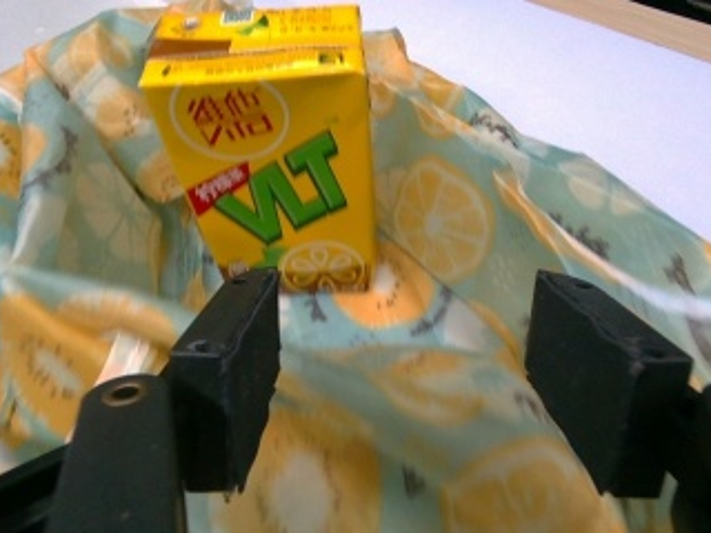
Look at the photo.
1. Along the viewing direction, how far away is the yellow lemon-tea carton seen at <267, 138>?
149 millimetres.
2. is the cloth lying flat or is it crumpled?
crumpled, with lots of folds
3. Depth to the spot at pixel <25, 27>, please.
372 millimetres.
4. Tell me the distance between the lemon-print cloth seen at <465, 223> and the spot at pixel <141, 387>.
138 millimetres.
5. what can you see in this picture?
a yellow vita vlt drink carton sits on a rumpled fruit-print cloth on a white surface, with two black gripper fingers in the foreground.
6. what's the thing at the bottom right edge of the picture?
it's a black gripper finger, part of the device holding the camera.
